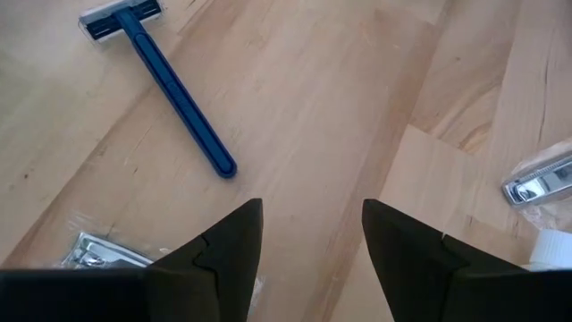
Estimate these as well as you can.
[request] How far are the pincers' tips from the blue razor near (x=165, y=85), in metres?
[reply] about 0.098 metres
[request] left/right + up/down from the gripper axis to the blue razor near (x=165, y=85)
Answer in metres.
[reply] 0.072 metres to the left and 0.043 metres up
